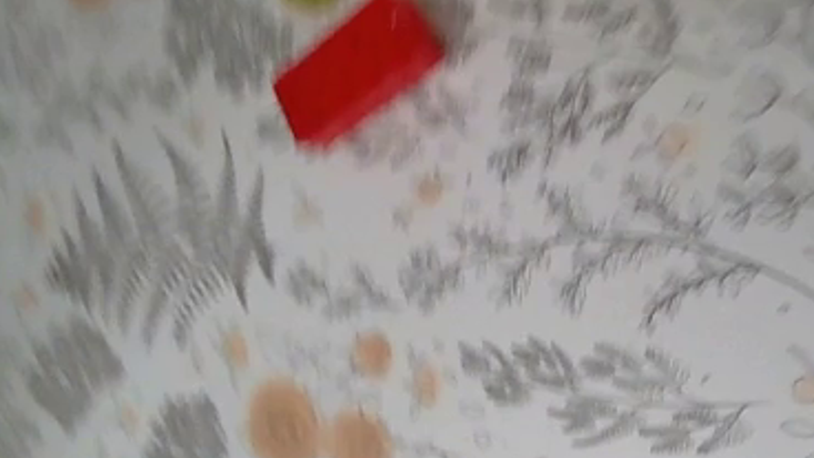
[request] From the image, estimate how long the red lego at [383, 51] really is. Tell me briefly.
[reply] Looks like 0.067 meters.
[request] the red lego at [383, 51] how wide
Tell me briefly.
[reply] Approximately 0.034 meters.
